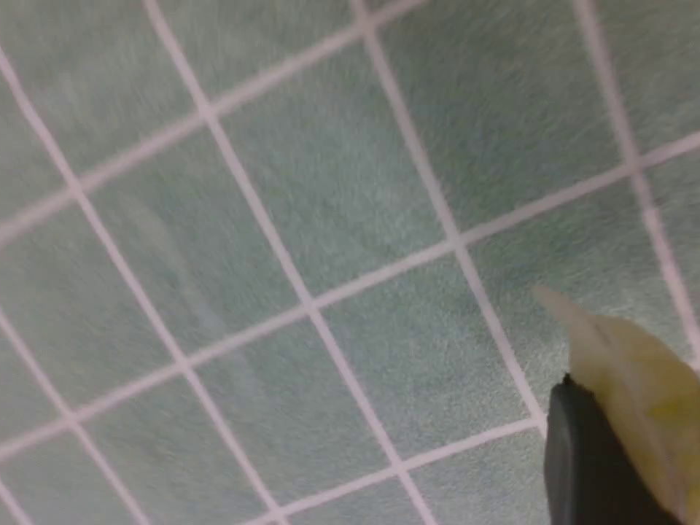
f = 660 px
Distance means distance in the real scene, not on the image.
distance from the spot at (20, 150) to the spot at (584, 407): 149 millimeters
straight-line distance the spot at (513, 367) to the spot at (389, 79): 77 millimeters
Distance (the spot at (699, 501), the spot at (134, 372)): 145 millimeters
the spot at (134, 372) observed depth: 189 millimeters
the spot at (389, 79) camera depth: 149 millimeters
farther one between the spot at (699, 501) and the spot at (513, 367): the spot at (513, 367)
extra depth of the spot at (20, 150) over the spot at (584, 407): 76 millimeters
